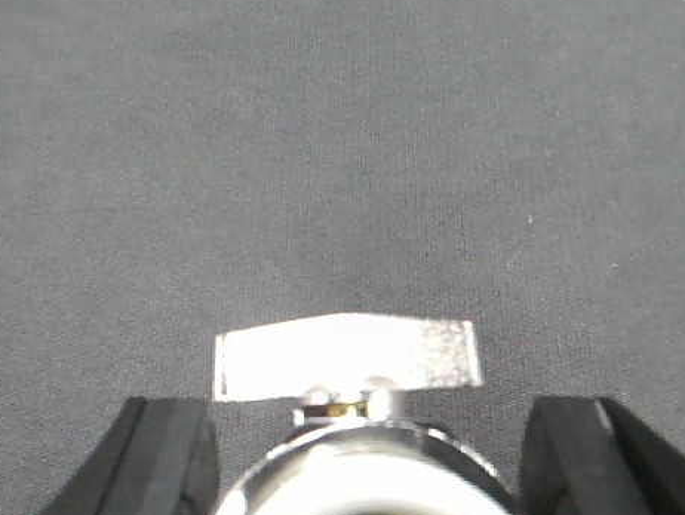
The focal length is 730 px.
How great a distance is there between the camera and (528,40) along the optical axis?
468mm

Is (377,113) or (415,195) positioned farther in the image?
(377,113)

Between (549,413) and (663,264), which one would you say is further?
(663,264)

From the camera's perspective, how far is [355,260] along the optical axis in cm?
37.0

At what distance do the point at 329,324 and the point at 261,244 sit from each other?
243 mm

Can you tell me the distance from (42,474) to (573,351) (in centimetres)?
23.9

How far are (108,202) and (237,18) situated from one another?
16.6 cm

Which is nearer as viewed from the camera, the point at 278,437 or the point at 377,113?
the point at 278,437

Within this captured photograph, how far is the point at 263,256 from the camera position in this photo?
0.374 metres

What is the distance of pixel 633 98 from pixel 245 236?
24.6 centimetres

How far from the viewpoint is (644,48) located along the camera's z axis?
46.0 cm

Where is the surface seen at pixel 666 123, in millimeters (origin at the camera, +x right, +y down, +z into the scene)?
(189, -78, 422)

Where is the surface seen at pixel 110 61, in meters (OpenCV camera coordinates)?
(-0.145, -0.123, 0.465)

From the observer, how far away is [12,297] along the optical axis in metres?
0.365

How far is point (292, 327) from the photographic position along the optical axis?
0.483 ft

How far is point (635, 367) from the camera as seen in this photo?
33.5 centimetres

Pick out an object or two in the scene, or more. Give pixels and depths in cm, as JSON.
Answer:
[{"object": "belt", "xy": [369, 113], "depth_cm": 43.3}]

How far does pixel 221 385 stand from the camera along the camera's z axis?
0.692ft
